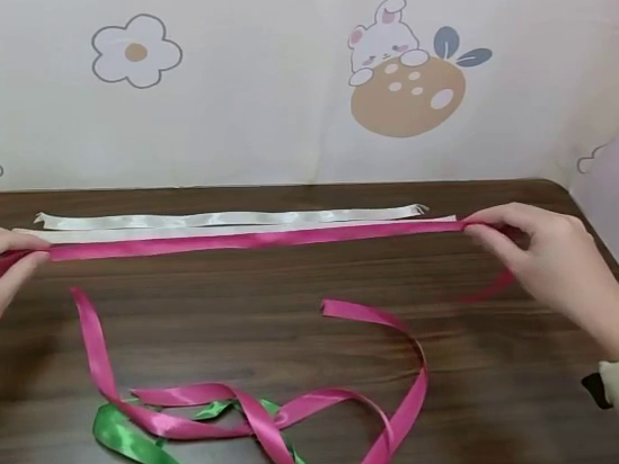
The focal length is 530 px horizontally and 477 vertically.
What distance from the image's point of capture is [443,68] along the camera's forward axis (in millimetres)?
593

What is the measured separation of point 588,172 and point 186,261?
53.9cm

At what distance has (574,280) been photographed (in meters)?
0.440

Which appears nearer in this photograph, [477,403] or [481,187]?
[477,403]

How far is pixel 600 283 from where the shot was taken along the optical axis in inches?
17.44

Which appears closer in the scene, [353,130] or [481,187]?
[353,130]

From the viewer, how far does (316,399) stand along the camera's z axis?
53.2 cm

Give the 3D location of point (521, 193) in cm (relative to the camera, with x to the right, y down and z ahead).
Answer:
(29.7, -6.3, 79.0)

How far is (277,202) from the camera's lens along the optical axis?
712 mm

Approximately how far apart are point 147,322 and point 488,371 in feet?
1.187

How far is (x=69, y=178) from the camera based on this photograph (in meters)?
0.614

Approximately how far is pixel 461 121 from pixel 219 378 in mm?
441

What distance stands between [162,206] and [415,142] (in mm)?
343

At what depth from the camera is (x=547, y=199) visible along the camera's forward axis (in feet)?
2.571

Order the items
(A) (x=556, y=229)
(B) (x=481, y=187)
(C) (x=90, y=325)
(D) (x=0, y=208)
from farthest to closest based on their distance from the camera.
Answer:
(B) (x=481, y=187)
(D) (x=0, y=208)
(C) (x=90, y=325)
(A) (x=556, y=229)

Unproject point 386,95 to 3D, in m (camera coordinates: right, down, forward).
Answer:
(0.090, -0.179, 0.622)

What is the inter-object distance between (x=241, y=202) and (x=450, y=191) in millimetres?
306

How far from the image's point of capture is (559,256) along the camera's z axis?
0.447 m

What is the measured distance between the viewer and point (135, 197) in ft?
2.204

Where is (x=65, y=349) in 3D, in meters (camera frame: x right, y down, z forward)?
(-0.258, 0.139, 0.544)

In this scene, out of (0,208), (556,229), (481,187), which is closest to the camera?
(556,229)

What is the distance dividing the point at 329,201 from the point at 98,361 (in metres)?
0.376

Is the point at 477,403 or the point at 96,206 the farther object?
the point at 96,206
